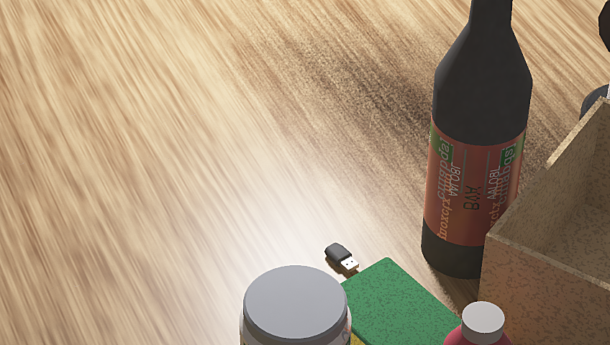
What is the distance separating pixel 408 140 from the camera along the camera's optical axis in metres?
1.303

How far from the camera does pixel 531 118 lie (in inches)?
52.23

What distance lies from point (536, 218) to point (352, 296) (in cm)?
16.2

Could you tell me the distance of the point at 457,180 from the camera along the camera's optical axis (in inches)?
43.28

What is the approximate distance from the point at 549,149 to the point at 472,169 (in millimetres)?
229

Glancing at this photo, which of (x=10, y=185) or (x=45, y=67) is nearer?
(x=10, y=185)

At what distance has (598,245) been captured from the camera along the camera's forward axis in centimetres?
119.6

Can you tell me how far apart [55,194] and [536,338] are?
454 millimetres

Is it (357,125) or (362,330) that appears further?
(357,125)

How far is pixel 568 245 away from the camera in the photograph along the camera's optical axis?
119.6 centimetres

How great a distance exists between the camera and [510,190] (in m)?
1.117

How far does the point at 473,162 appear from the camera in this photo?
1082 millimetres

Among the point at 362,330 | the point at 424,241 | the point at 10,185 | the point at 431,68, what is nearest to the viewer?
the point at 362,330

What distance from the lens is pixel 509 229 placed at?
1.068m

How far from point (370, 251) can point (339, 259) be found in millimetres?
35

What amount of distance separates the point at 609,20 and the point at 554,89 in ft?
0.601

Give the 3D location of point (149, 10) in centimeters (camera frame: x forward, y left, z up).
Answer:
(145.8, 16.3, 17.1)

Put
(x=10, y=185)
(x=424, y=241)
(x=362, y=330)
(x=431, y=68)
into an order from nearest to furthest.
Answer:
1. (x=362, y=330)
2. (x=424, y=241)
3. (x=10, y=185)
4. (x=431, y=68)

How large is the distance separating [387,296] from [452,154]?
4.97 inches

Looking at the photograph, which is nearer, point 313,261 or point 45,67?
point 313,261

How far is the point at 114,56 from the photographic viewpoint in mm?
1399

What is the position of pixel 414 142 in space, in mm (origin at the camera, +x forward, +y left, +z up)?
(1301, -103, 28)

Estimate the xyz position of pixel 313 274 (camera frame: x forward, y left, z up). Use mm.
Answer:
(1007, -7, -74)
